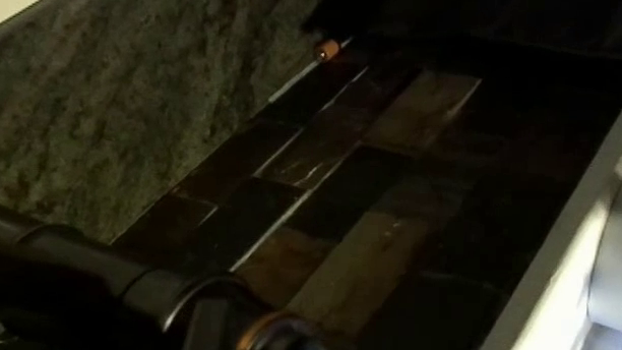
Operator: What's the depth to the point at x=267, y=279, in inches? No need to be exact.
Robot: 16 inches
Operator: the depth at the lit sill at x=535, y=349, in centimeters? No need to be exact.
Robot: 34 centimeters
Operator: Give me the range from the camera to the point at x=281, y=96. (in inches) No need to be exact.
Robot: 23 inches
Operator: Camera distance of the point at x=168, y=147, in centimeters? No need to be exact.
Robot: 50 centimeters
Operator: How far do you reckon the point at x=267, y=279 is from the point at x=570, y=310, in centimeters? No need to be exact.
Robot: 16 centimeters
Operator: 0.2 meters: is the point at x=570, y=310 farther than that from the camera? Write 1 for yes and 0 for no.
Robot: 1
